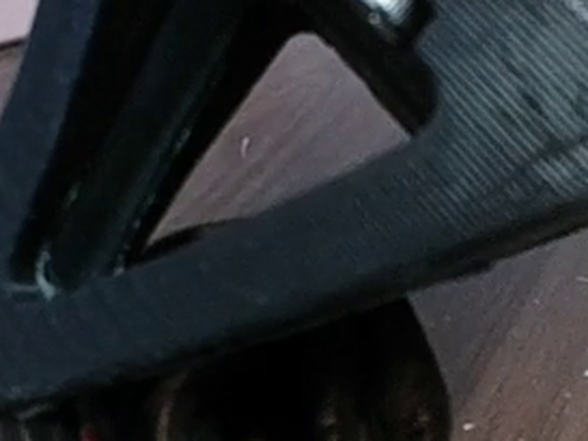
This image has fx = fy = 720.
(1) When you look at this picture and think about how far things are from the camera, which would you say is nearer, the point at (x=395, y=399) or the point at (x=304, y=61)?
Solution: point at (x=395, y=399)
(2) How far away from the viewer does the point at (x=74, y=396) sit? Report lengths in m. Digits only.
Solution: 0.071
(3) How far is the point at (x=263, y=108) from where the picture was taken? Report lengths in m. Digits only.
Solution: 0.303
